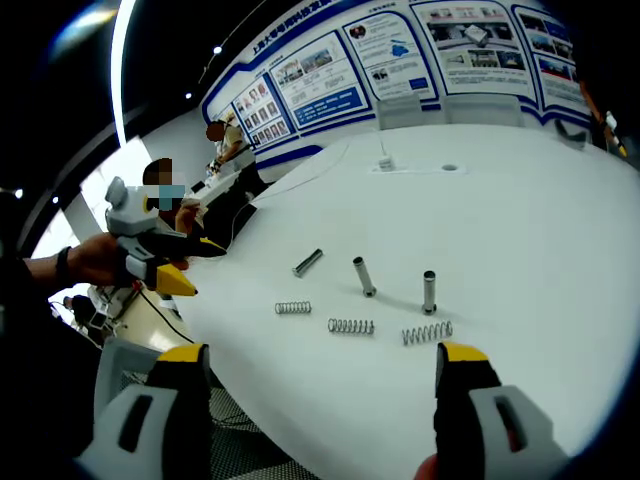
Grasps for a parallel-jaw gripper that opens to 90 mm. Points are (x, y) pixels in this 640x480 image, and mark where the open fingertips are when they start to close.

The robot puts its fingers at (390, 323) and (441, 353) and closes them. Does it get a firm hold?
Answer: Yes

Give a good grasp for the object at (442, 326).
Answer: [[395, 328], [462, 332]]

